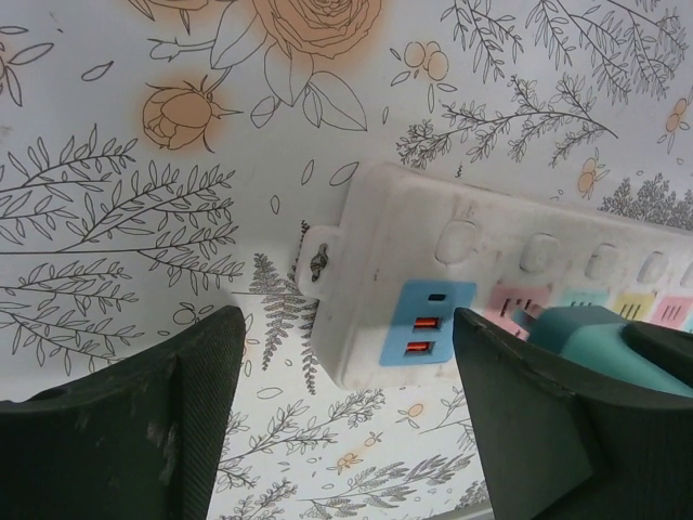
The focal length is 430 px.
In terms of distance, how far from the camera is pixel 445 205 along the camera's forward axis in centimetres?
13.4

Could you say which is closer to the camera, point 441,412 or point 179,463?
point 179,463

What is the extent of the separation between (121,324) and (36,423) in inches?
3.57

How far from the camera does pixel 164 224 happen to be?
0.13m

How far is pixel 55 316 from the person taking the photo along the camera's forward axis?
5.01 inches

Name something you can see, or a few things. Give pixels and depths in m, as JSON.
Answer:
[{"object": "teal plug", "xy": [589, 332], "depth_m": 0.131}, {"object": "socket", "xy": [433, 239], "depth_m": 0.138}, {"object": "blue USB panel", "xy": [425, 335], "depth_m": 0.153}]

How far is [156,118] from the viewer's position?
11.8 cm

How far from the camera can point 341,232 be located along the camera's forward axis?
154mm

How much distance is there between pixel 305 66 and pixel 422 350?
105 mm

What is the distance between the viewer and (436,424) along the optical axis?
22.9cm

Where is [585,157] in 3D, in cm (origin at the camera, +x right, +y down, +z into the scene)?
(11.4, -4.8, 19.8)

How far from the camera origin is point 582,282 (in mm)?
181

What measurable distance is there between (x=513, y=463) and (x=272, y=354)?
0.324 feet

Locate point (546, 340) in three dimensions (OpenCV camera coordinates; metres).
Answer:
(0.067, 0.026, 0.139)

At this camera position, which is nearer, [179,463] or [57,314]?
[179,463]

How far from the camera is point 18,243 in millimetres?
116

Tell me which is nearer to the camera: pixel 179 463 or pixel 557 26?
pixel 179 463

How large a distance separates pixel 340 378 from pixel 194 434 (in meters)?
0.06
